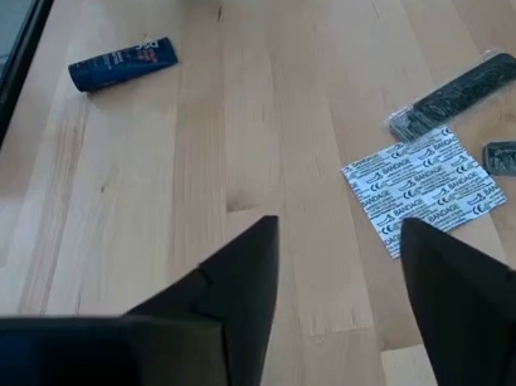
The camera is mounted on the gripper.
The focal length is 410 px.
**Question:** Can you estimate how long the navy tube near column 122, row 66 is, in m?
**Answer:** 0.103

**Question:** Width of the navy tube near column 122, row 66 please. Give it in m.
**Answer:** 0.031

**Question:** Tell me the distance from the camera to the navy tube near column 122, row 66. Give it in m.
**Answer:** 0.411

